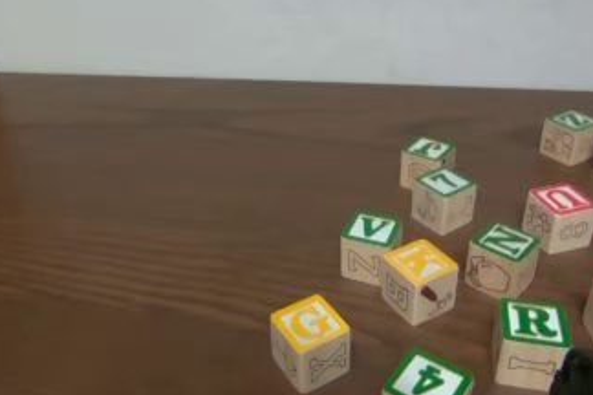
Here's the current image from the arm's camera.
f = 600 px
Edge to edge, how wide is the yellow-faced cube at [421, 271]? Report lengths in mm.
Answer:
47 mm
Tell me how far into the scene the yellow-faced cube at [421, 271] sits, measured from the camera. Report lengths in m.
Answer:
0.319 m
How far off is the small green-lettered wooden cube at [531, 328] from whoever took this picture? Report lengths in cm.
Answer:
28.0 cm
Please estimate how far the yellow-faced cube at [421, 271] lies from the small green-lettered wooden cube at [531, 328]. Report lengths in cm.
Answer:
6.1 cm
